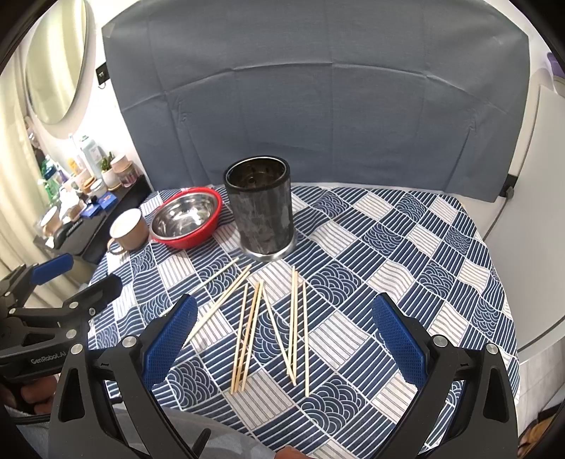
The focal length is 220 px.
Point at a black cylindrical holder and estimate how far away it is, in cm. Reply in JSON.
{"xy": [269, 215], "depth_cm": 34.0}
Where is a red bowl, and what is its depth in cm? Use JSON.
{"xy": [193, 239], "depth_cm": 40.6}
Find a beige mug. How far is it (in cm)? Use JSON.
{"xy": [128, 230], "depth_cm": 41.9}
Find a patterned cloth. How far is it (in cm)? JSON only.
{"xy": [415, 246], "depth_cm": 39.3}
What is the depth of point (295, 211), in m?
0.501
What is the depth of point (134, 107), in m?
0.425
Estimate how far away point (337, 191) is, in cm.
53.3
